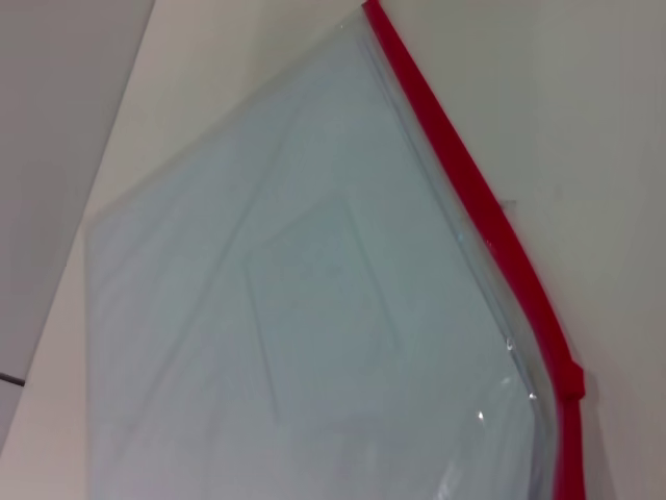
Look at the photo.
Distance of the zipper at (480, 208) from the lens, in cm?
24.3 centimetres
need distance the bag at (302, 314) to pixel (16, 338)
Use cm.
23.6 centimetres
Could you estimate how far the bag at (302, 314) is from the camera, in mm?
273 millimetres
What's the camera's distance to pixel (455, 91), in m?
0.281 metres
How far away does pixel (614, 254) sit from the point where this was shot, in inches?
8.1 inches
